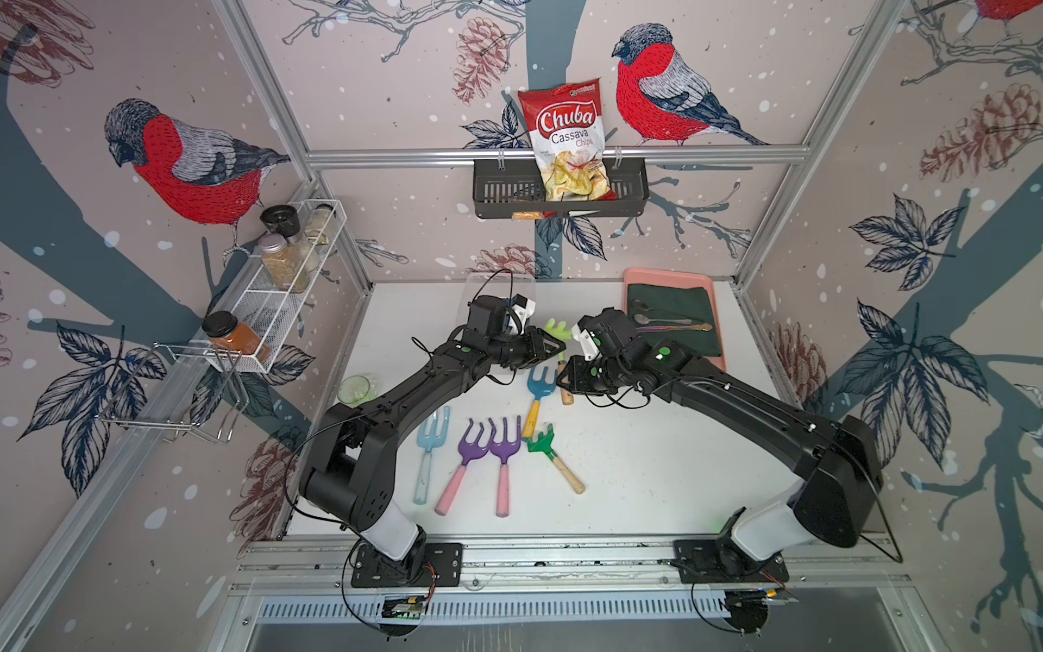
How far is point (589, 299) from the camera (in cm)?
121.0
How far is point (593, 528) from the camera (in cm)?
79.1
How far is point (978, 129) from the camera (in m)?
0.601
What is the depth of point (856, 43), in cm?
78.4
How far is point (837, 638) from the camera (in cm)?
68.1
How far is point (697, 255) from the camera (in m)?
1.232
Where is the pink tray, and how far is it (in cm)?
(685, 280), 121.3 cm
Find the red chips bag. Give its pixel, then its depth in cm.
(566, 121), 82.9 cm
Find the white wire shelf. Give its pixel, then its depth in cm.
(246, 335), 63.5 cm
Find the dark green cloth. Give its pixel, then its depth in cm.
(681, 318), 113.2 cm
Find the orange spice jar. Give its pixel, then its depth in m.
(223, 331), 0.599 m
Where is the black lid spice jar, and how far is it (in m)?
(284, 221), 0.736 m
